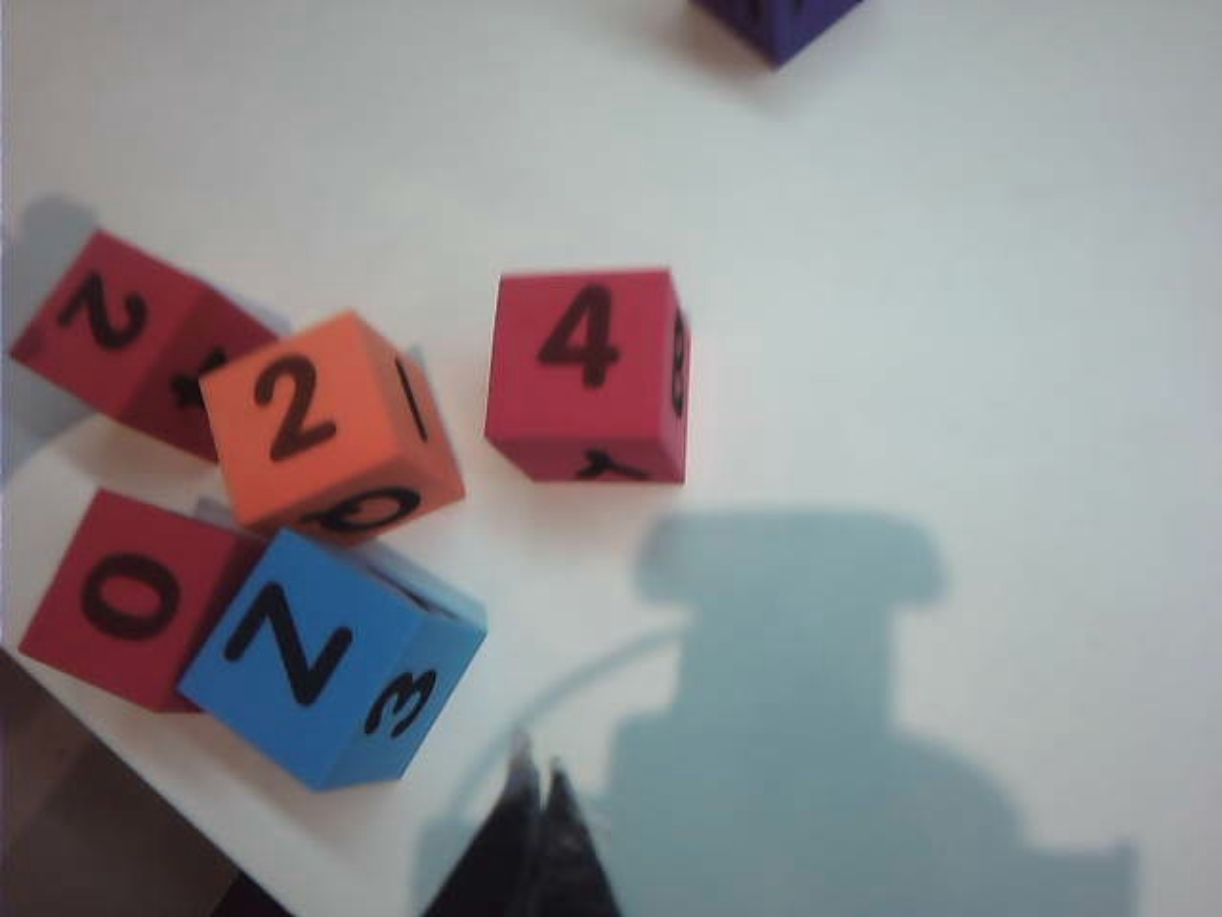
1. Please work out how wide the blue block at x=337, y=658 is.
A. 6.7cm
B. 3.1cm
A
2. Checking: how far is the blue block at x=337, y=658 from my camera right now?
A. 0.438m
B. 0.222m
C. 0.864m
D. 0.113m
B
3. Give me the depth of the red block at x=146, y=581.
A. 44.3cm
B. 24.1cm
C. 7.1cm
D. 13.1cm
B
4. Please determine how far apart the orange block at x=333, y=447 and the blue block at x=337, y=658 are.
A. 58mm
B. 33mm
A
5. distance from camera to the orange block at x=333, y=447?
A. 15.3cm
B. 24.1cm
B
